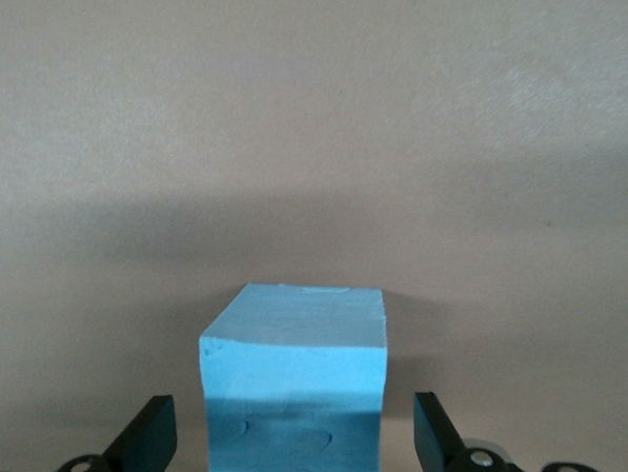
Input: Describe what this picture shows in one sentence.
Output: A light blue block sits on a plain greyish-beige surface between two black gripper fingers at the bottom of the frame.
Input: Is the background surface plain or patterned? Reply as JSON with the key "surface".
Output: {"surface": "plain"}
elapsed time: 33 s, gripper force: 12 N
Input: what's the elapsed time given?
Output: 33 s
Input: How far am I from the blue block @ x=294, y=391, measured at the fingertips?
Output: about 4.1 centimeters
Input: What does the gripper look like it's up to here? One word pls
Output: Grasping
